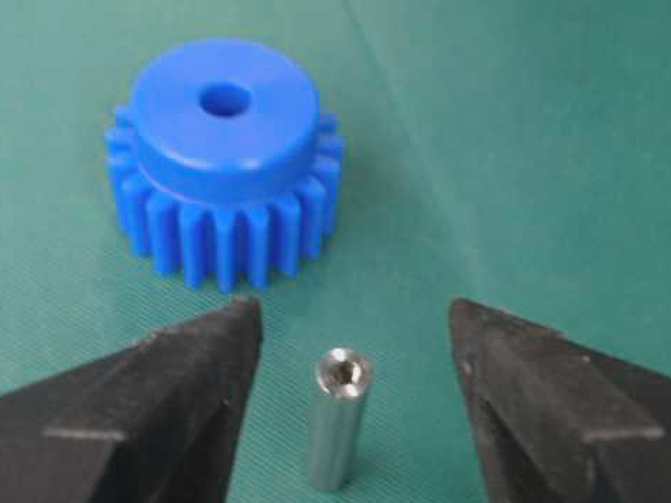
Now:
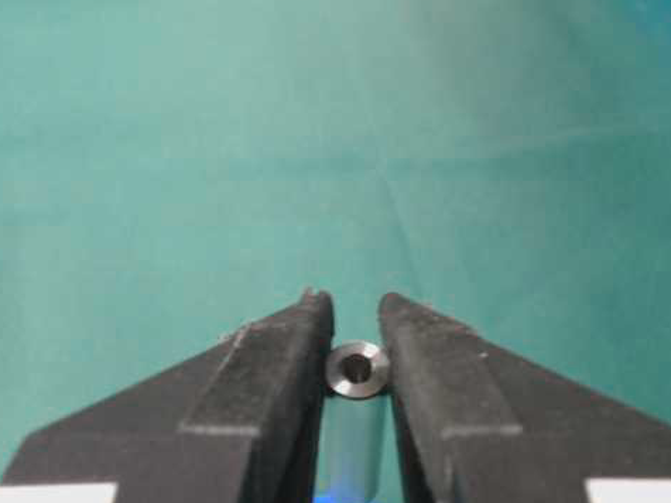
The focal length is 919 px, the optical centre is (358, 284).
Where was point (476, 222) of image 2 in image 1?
out of view
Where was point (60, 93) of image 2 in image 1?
out of view
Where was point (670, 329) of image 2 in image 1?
out of view
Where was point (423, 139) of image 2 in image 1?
out of view
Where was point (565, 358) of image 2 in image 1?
out of view
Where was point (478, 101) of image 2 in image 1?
out of view
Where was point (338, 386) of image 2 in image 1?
moved
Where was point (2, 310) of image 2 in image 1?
out of view
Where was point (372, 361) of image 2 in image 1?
moved
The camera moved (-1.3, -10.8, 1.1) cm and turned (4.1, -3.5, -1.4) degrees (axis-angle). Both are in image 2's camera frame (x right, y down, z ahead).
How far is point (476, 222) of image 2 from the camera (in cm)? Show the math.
In image 1: out of view, so can't triangulate
Estimated depth ~ 37.8 cm
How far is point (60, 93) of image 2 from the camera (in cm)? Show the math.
In image 1: out of view, so can't triangulate
Estimated depth ~ 41.1 cm
